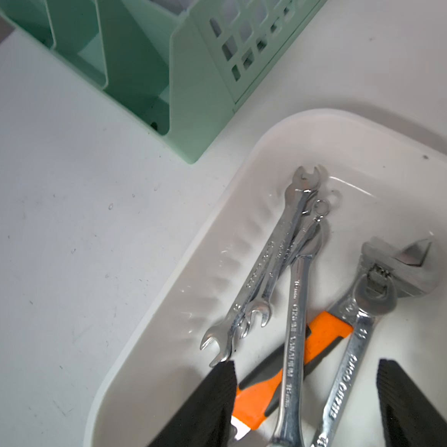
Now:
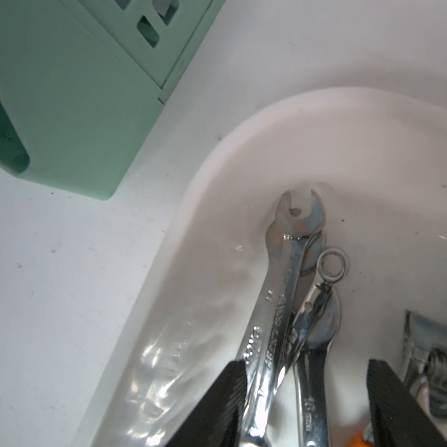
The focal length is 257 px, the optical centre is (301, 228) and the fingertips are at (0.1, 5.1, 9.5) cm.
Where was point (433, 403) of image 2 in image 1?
[370, 292]
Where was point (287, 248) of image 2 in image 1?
[296, 197]
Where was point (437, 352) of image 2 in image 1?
[376, 266]
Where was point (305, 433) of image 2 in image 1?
[292, 301]
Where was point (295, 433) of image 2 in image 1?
[286, 307]
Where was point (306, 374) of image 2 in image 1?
[296, 270]
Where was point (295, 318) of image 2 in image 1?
[295, 238]
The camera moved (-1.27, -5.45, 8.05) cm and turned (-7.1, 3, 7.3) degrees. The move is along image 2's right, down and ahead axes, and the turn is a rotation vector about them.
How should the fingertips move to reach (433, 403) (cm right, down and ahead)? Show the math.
Match in image 1: (370, 292)
Lens distortion: small
Without the rotation = (370, 292) rotated by (7.1, -3, -7.3) degrees = (360, 250)
Disparity in y = 250 - 403 = -153 px
Pixels from centre = 250 - 228 = 22 px
Depth = (focal length * move down - pixels from centre * move ahead) / disparity = (257 * (-5.45) - 22 * 8.05) / (-153) = (-1400.65 - 177.1) / (-153) = -1577.75 / (-153) = 10.3 cm
Right of the camera ≈ 5.3 cm
Down from the camera ≈ 6.6 cm
From the fingertips = (right, down, depth) - fingertips = (5.3, 6.6, 10.3) - (0.1, 5.1, 9.5) = (5.2, 1.5, 0.8) cm
Is that point where the fingertips would close? no
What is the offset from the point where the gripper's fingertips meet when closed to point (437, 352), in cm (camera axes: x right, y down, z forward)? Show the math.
Match in image 1: (376, 266)
Lens distortion: small
Without the rotation = (376, 266) rotated by (7.1, -3, -7.3) degrees = (363, 225)
Disparity in y = 225 - 352 = -127 px
Pixels from centre = 225 - 228 = -3 px
Depth = (focal length * move down - pixels from centre * move ahead) / disparity = (257 * (-5.45) - (-3) * 8.05) / (-127) = (-1400.65 - (-24.15)) / (-127) = -1376.5 / (-127) = 10.8 cm
Right of the camera ≈ 5.7 cm
Down from the camera ≈ 4.9 cm
From the fingertips = (right, down, depth) - fingertips = (5.7, 4.9, 10.8) - (0.1, 5.1, 9.5) = (5.6, -0.2, 1.3) cm
Is that point where the fingertips would close? no
